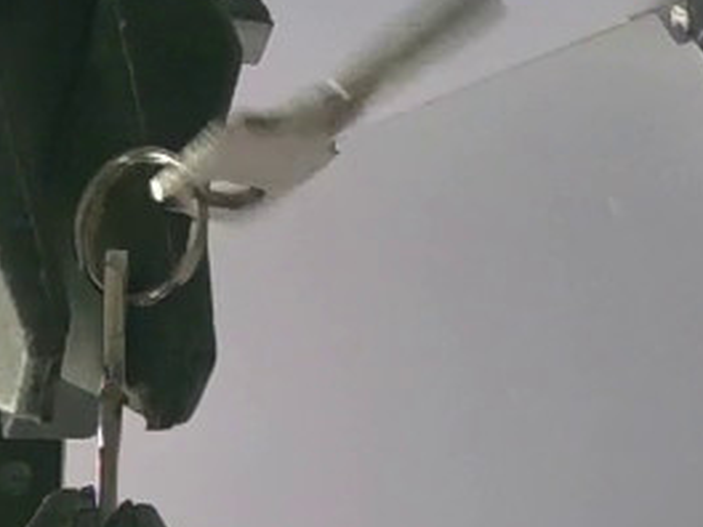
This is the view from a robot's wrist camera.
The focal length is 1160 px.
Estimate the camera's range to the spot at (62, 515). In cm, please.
13 centimetres.
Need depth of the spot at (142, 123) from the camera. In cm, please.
16 centimetres.
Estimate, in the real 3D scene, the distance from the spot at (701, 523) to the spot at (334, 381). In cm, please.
27 centimetres.
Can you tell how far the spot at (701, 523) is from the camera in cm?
76 centimetres.
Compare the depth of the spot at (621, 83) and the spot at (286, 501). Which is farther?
The spot at (621, 83).
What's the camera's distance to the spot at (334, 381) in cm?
88 centimetres.
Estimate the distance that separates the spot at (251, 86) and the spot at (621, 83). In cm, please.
29 centimetres.
